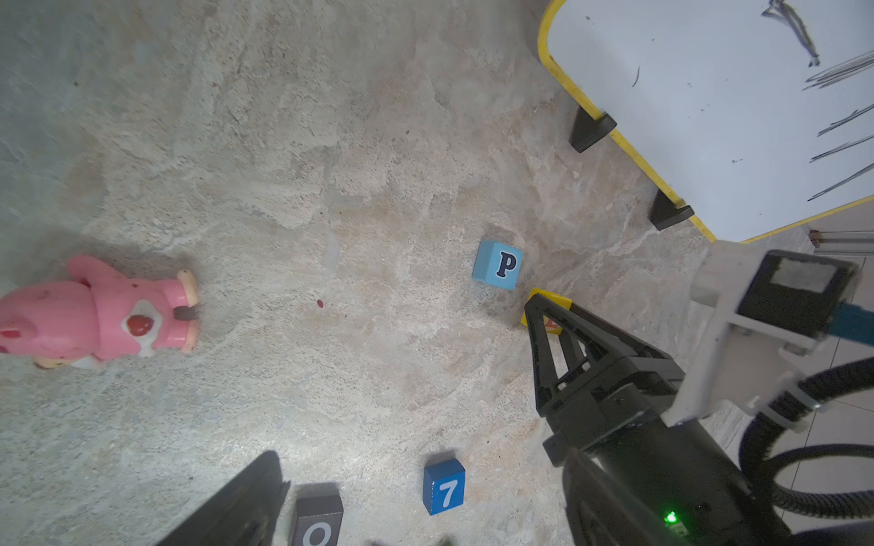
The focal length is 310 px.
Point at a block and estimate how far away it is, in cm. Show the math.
Position in the image: (444, 474)
Edges: (423, 486), (464, 486)
Size in the image = 464 - 423 = 41 px
Real size ≈ 3.3 cm
Depth = focal length * real size / size in the image = 310 * 3.3 / 41 = 25.0 cm
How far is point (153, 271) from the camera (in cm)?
15.1
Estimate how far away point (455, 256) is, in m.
0.222
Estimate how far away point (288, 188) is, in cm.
17.1
